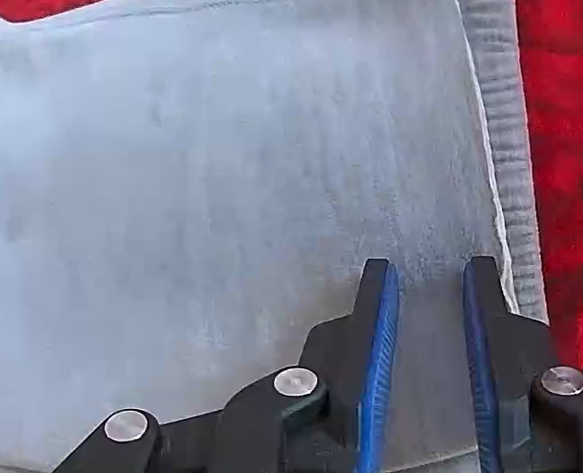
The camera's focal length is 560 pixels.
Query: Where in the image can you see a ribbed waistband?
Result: (505, 105)
